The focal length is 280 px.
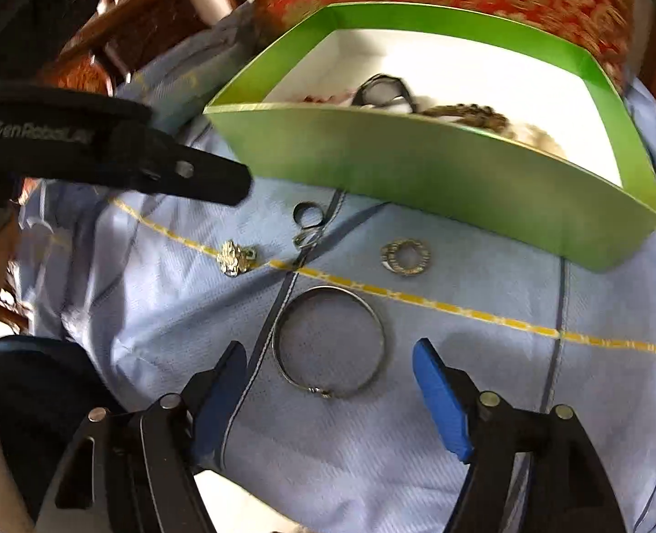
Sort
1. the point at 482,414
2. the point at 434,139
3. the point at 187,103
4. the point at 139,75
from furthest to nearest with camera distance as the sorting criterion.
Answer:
1. the point at 187,103
2. the point at 139,75
3. the point at 434,139
4. the point at 482,414

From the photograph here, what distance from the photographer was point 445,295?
0.145 m

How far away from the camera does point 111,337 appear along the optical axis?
17.1cm

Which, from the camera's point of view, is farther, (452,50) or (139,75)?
(452,50)

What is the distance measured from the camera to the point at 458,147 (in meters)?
0.108

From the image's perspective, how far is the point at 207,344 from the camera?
16.0cm

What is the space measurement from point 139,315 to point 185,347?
59 millimetres

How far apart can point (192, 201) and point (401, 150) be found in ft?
0.571

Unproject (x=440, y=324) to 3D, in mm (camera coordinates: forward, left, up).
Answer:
(139, -60, -31)

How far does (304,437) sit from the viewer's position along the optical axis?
0.128 m

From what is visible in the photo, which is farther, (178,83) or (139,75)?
(178,83)

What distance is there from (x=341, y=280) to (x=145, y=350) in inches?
5.66

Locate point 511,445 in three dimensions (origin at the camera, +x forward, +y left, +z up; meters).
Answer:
(0.050, -0.048, -0.047)

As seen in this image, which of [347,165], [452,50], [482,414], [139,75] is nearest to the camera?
[482,414]

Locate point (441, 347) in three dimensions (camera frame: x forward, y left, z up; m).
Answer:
(0.134, -0.059, -0.042)

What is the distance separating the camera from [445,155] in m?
0.116

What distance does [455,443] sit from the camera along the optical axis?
0.214 feet

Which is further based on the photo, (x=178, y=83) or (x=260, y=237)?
(x=178, y=83)

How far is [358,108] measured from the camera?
0.114 metres

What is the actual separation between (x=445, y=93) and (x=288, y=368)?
25.5 centimetres

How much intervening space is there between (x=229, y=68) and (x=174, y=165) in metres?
0.287

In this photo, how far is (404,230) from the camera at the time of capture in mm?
166

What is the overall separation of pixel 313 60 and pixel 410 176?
188 mm
